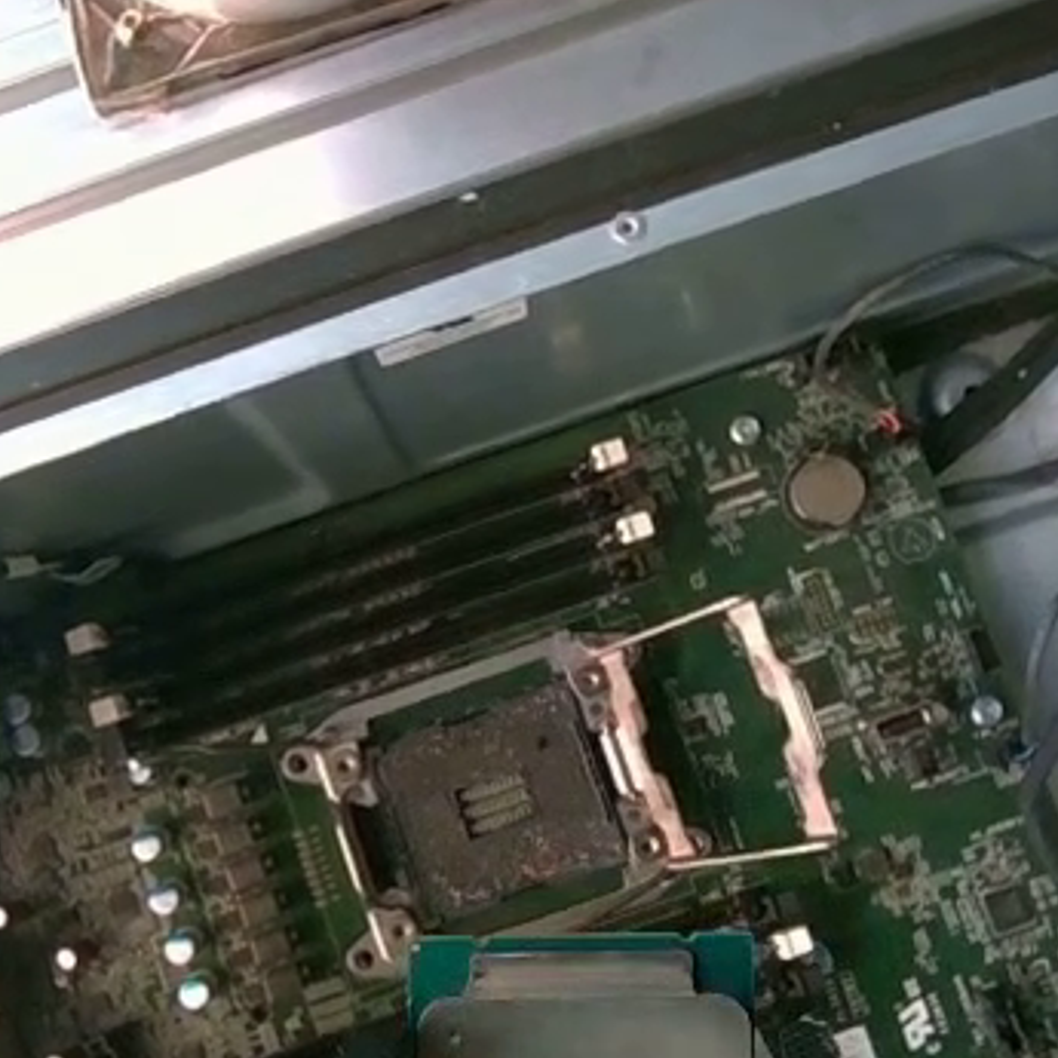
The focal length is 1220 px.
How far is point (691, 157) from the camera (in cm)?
19.1
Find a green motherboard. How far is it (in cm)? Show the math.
Location: (651, 667)
Edge pixels: (23, 1050), (1018, 751)
Apparent size = √((1018 − 23)² + (1050 − 751)²) = 1039 px
True size ≈ 27.7 cm
Distance from the camera = focal length × true size ÷ apparent size = 1220 × 27.7 ÷ 1039 = 32.5 cm
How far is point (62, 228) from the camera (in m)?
0.369
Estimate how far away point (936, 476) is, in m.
0.349
